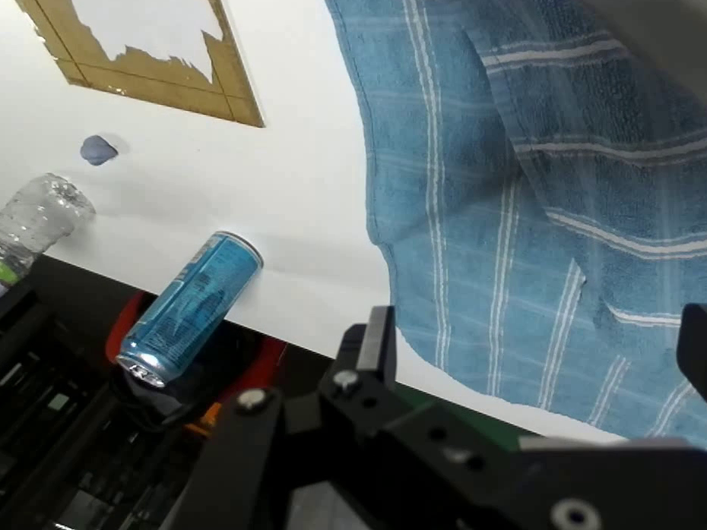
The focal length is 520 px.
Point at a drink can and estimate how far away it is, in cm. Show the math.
Pixel: (168, 335)
Opposite edges: (135, 376), (246, 242)
Size in pixels = sqrt((246 - 135)^2 + (376 - 242)^2) = 174 px
Real size ≈ 17.1 cm
Distance = focal length * real size / size in pixels = 520 * 17.1 / 174 = 51.1 cm
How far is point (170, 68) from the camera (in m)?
0.41
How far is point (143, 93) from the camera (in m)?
0.45
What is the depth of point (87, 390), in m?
4.21
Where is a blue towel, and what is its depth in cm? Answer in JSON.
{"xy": [577, 212], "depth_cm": 33.2}
